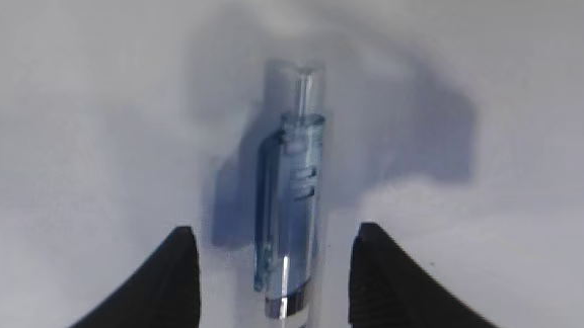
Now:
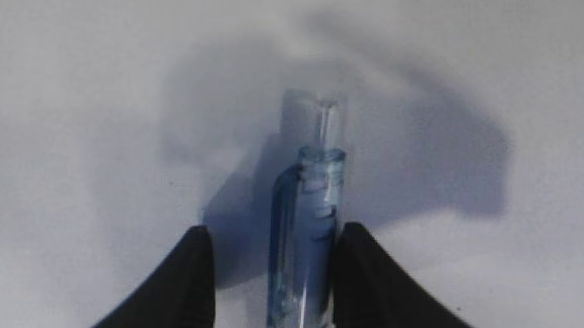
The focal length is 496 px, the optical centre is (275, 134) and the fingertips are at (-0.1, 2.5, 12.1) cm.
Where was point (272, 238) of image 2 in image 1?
[258, 200]
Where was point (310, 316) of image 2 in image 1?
[294, 270]
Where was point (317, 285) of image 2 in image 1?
[300, 242]
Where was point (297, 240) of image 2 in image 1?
[280, 200]
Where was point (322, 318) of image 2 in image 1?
[306, 272]
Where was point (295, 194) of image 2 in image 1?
[278, 157]
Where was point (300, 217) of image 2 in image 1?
[283, 178]
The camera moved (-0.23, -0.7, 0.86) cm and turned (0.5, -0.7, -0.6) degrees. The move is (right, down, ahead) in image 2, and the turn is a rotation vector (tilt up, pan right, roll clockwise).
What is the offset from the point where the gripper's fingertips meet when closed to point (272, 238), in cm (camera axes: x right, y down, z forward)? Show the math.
Match in image 1: (258, 200)
Lens distortion: small
Corrected for the turn = (258, 200) rotated by (-0.5, 0.7, 0.6) degrees = (263, 204)
Disparity in y = 204 − 238 = -34 px
Pixels from centre = 204 − 134 = 70 px
Depth = (focal length × move down − pixels from centre × move ahead) ÷ disparity = (496 × (-0.7) − 70 × 0.86) ÷ (-34) = (-347.2 − 60.2) ÷ (-34) = -407.4 ÷ (-34) = 12.0 cm
Right of the camera = (x − centre x) × depth ÷ focal length = (272 − 275) × 12.0 ÷ 496 = -0.1 cm
Down from the camera = (y − centre y) × depth ÷ focal length = (238 − 134) × 12.0 ÷ 496 = 2.5 cm
From the fingertips = (right, down, depth) − fingertips = (-0.1, 2.5, 12.0) − (-0.1, 2.5, 12.1) = (0.0, 0.0, -0.1) cm
Between the fingers? yes
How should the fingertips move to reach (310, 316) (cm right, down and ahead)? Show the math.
Match in image 1: (294, 270)
Lens distortion: small
Corrected for the turn = (294, 270) rotated by (-0.5, 0.7, 0.6) degrees = (299, 275)
Disparity in y = 275 − 316 = -41 px
Pixels from centre = 275 − 134 = 141 px
Depth = (focal length × move down − pixels from centre × move ahead) ÷ disparity = (496 × (-0.7) − 141 × 0.86) ÷ (-41) = (-347.2 − 121.26) ÷ (-41) = -468.46 ÷ (-41) = 11.4 cm
Right of the camera = (x − centre x) × depth ÷ focal length = (310 − 275) × 11.4 ÷ 496 = 0.8 cm
Down from the camera = (y − centre y) × depth ÷ focal length = (316 − 134) × 11.4 ÷ 496 = 4.2 cm
From the fingertips = (right, down, depth) − fingertips = (0.8, 4.2, 11.4) − (-0.1, 2.5, 12.1) = (0.9, 1.7, -0.7) cm
Between the fingers? maybe
